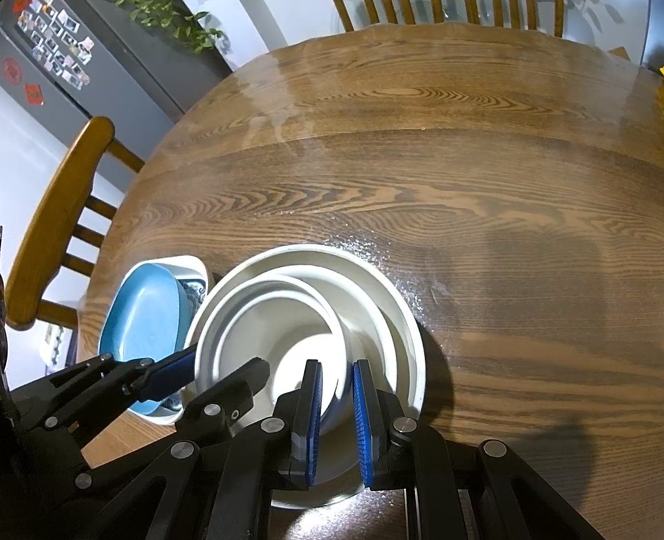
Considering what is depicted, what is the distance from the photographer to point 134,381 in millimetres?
109

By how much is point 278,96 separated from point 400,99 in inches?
6.78

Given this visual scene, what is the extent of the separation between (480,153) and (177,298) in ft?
0.879

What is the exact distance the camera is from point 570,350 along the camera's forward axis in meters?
0.135

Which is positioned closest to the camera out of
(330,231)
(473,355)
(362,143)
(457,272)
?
(473,355)

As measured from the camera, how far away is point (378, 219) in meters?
0.217

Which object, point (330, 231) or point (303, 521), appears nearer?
point (303, 521)

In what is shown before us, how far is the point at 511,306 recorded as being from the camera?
161mm

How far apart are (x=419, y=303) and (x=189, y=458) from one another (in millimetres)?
156

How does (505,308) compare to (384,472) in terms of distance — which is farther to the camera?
(505,308)

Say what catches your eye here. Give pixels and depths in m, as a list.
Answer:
- wide white bowl (387, 299): 0.135 m
- blue plate (147, 318): 0.238 m

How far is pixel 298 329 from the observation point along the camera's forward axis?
0.166 meters

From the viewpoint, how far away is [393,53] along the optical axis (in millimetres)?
324

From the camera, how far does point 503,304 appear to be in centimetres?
16.3

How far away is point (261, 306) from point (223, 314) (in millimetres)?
20

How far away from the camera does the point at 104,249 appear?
35.8 cm

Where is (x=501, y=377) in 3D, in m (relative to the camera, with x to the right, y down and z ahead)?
(0.100, 0.061, 0.146)

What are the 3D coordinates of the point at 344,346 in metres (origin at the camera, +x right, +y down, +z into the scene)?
(0.005, 0.030, 0.114)
